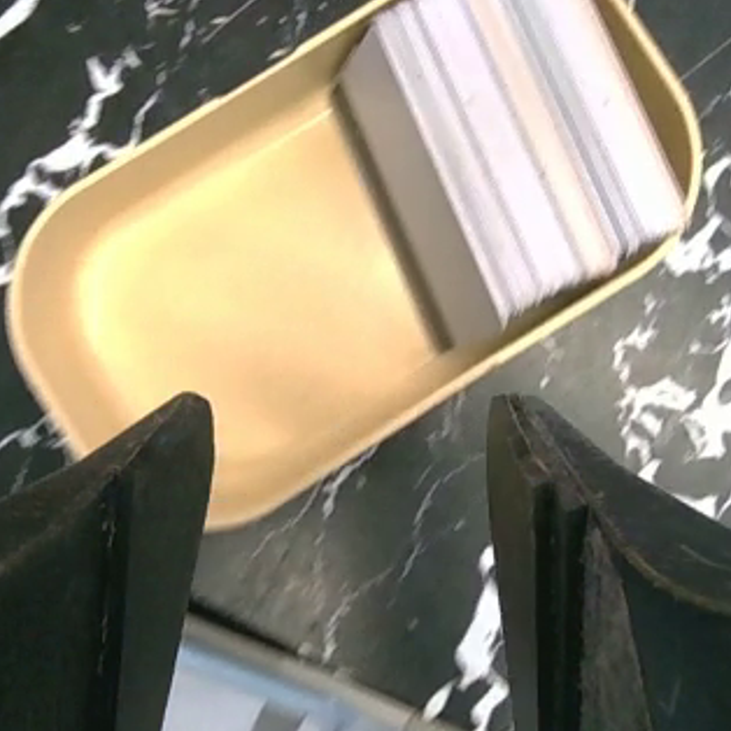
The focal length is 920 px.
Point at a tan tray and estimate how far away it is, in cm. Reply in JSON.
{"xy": [222, 264], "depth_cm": 28.1}
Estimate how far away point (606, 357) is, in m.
0.285
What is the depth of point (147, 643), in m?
0.105
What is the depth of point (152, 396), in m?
0.278
